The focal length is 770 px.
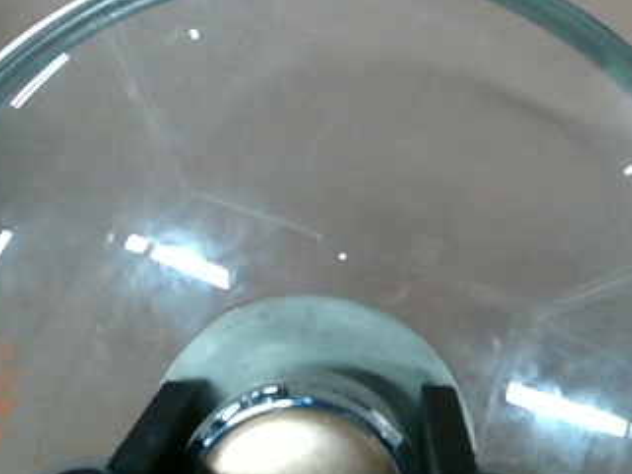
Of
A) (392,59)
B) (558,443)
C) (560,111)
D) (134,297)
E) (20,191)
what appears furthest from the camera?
(560,111)

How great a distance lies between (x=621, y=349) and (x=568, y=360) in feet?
0.08

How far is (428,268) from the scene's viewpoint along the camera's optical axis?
13.18 inches

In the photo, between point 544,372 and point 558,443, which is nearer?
point 558,443

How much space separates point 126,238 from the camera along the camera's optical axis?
0.23 meters

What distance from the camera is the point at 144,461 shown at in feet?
0.43

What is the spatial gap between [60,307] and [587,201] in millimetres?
223

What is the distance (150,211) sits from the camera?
231 mm

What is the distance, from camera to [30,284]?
21.3cm

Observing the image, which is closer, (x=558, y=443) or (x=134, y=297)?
(x=134, y=297)

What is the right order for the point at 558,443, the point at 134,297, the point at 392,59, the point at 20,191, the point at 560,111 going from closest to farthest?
the point at 20,191
the point at 134,297
the point at 558,443
the point at 392,59
the point at 560,111

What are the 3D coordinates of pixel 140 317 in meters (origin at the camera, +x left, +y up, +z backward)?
(0.051, -0.023, -0.228)

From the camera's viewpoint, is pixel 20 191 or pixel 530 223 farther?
pixel 530 223

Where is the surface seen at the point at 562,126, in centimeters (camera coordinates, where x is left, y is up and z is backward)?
(-10.8, 4.8, -32.6)

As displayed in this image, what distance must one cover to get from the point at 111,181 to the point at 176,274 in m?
0.04

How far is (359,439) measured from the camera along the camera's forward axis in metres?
0.13

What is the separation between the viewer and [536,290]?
13.14 inches

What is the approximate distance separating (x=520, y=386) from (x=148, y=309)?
6.15 inches

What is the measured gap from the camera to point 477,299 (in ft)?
1.10

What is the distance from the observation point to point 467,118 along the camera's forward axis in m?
0.32

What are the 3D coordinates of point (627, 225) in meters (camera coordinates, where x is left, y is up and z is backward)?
(-0.136, 0.005, -0.327)

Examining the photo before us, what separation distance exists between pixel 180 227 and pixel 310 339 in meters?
0.09

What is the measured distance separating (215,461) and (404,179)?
207 mm
